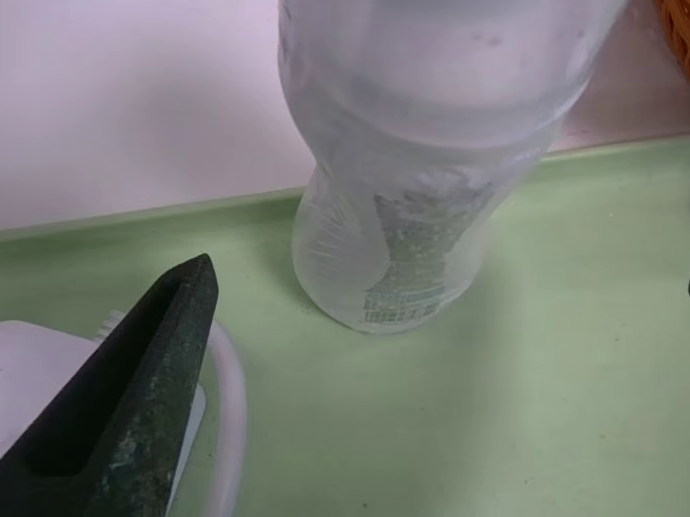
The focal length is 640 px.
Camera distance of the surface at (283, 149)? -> roughly 204 mm
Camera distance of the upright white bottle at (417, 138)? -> roughly 81 mm
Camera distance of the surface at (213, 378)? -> roughly 179 mm
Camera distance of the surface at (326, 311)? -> roughly 176 mm
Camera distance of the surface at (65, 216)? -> roughly 196 mm
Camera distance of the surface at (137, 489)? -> roughly 85 mm
